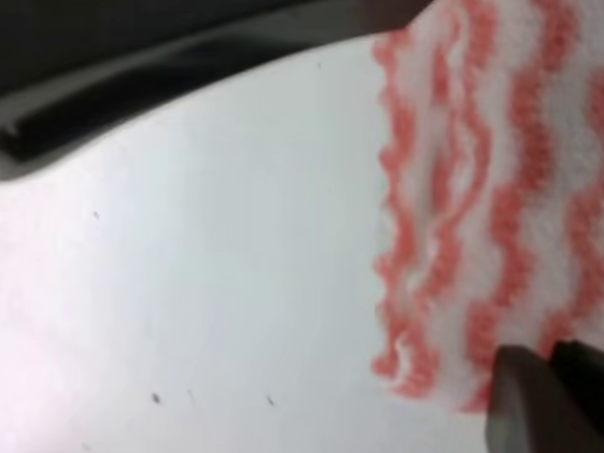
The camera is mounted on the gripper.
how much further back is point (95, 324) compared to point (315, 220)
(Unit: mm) approx. 55 mm
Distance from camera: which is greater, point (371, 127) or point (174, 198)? point (174, 198)
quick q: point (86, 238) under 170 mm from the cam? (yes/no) no
